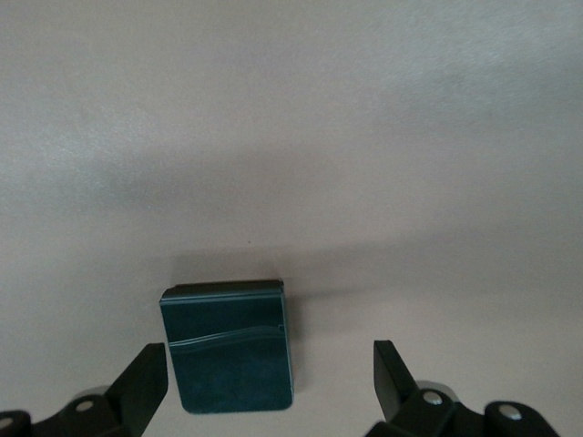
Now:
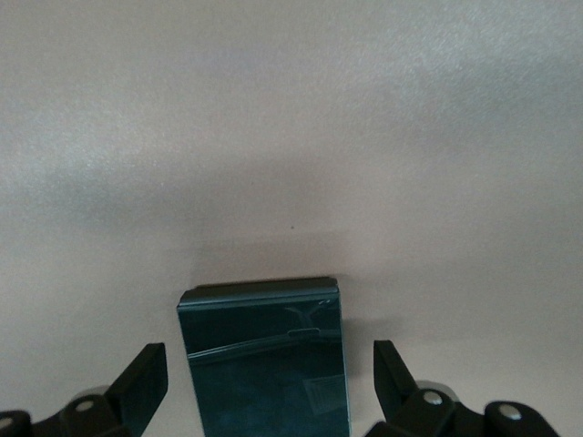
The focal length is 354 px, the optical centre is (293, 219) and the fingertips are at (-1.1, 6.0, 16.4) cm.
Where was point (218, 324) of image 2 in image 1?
[192, 317]
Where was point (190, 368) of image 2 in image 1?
[171, 354]
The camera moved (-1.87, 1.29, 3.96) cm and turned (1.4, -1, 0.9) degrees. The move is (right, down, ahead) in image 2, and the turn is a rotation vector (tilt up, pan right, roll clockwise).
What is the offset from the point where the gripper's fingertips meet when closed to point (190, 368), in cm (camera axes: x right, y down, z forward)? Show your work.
In image 1: (171, 354)
Lens distortion: small, but the parallax is too slight for a reliable depth
Depth ≈ 15.8 cm
Right of the camera = (x - centre x) * depth / focal length = (190 - 293) * 15.8 / 354 = -4.6 cm
Down from the camera = (y - centre y) * depth / focal length = (368 - 219) * 15.8 / 354 = 6.7 cm
Offset = (right, down, depth) - fingertips = (-4.6, 6.7, 15.8) - (-1.1, 6.0, 16.4) = (-3.5, 0.7, -0.6) cm
Between the fingers? maybe
